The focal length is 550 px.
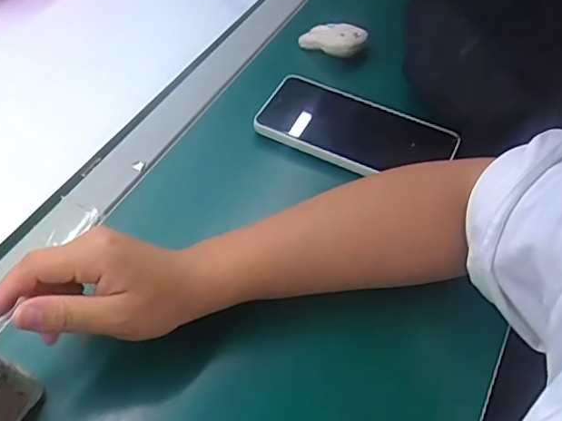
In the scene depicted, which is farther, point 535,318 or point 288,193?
point 288,193

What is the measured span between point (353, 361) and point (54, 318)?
0.636ft

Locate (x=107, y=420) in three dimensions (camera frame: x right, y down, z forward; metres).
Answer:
(-0.107, 0.130, 0.335)

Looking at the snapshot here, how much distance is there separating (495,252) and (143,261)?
0.204 meters

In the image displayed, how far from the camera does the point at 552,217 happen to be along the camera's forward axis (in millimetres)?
295

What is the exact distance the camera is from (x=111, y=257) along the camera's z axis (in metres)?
0.307

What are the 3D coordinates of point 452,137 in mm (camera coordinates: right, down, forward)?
(146, -62, 481)

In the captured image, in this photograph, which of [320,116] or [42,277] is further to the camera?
[320,116]

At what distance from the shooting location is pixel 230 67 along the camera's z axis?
75.5 cm

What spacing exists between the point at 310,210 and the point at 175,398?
14.9 cm

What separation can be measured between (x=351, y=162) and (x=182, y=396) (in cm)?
23.1

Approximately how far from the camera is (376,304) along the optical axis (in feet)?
1.274

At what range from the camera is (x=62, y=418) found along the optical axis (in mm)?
337

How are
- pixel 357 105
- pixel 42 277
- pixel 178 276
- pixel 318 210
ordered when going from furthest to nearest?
pixel 357 105 → pixel 318 210 → pixel 178 276 → pixel 42 277

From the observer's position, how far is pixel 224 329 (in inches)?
14.57

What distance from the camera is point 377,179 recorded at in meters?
0.390

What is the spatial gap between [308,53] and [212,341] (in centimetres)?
32.1

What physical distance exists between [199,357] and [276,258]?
8.3 cm

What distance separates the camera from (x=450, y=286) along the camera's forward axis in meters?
0.387

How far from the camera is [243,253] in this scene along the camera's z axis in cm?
35.1

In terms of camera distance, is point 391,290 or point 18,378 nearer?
point 18,378

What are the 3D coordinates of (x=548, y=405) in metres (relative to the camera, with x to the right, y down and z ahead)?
(0.141, 0.103, 0.303)

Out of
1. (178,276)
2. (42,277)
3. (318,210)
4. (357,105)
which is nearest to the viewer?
(42,277)
